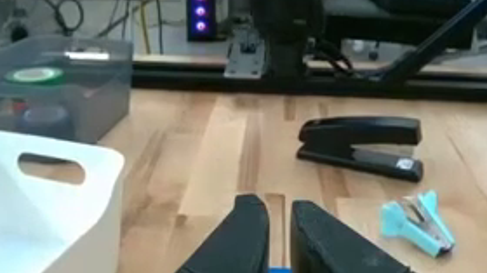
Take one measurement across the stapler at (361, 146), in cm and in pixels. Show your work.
Real span ≈ 5.3 cm
Endpoints: (359, 170), (364, 116)
Span in pixels = √((364 − 359)² + (170 − 116)²) = 54 px
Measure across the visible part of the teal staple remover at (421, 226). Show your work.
Real span ≈ 4.2 cm
Endpoints: (391, 236), (443, 220)
Span in pixels = √((443 − 391)² + (236 − 220)²) = 54 px
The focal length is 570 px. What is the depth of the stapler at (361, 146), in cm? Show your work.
Distance = focal length × real span / span in pixels = 570 × 5.3 / 54 = 55.9 cm
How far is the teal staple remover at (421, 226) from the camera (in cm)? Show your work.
Distance = focal length × real span / span in pixels = 570 × 4.2 / 54 = 44.3 cm
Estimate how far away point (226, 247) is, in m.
0.083
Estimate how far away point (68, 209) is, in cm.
40.3
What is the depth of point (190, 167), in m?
0.546
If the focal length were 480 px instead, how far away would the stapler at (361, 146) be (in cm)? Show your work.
Distance = focal length × real span / span in pixels = 480 × 5.3 / 54 = 47.1 cm
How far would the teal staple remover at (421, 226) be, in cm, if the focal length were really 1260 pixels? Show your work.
Distance = focal length × real span / span in pixels = 1260 × 4.2 / 54 = 98.0 cm
